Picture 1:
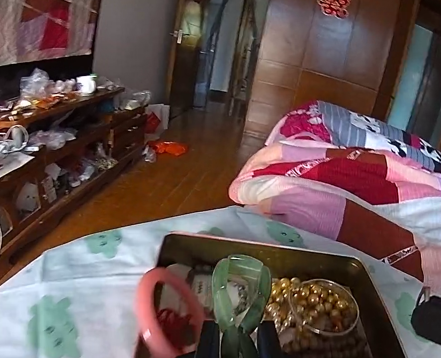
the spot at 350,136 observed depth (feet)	4
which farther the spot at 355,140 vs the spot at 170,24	spot at 170,24
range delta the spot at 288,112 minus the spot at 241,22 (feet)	-2
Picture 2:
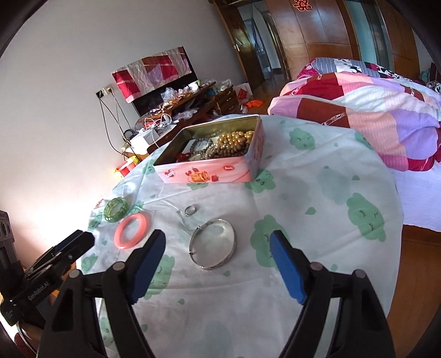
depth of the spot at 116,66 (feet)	4
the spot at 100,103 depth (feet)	4
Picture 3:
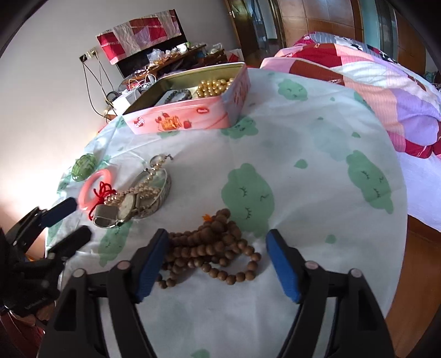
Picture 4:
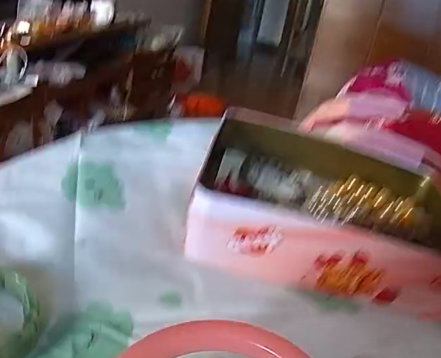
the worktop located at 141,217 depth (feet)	1
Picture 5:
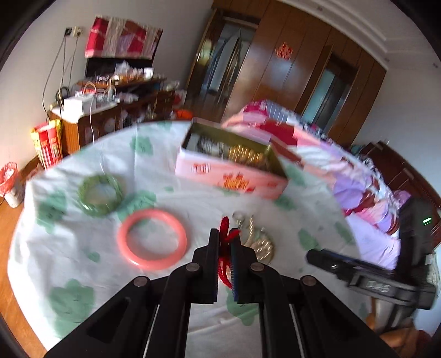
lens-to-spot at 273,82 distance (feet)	8
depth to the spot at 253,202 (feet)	1
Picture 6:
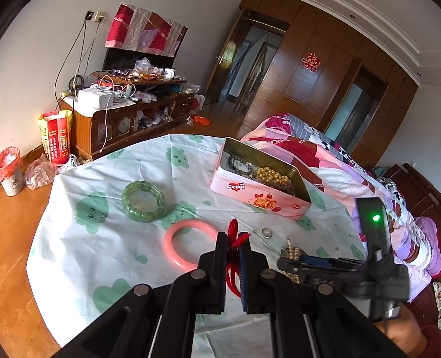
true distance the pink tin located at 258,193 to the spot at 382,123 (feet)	12
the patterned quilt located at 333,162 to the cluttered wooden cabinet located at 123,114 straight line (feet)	5
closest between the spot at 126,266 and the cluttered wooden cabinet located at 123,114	spot at 126,266
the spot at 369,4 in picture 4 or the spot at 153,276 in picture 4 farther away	spot at 369,4 in picture 4
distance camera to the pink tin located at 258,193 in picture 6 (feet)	1
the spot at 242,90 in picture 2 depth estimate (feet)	8
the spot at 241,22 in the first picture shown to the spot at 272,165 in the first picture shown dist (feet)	12
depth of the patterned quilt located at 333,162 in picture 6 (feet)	3
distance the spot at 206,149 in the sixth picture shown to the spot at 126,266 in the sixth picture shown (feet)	1
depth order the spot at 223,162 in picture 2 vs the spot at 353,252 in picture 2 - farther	spot at 223,162 in picture 2
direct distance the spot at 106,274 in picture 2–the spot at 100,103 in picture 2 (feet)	6
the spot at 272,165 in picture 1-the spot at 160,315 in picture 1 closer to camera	spot at 160,315 in picture 1
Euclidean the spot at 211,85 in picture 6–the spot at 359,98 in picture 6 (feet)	10
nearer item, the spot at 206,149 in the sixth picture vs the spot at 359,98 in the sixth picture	spot at 206,149 in the sixth picture
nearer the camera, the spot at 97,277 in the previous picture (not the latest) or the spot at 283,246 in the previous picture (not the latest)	spot at 97,277 in the previous picture (not the latest)
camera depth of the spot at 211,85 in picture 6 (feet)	10
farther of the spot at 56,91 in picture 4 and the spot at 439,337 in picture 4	spot at 56,91 in picture 4
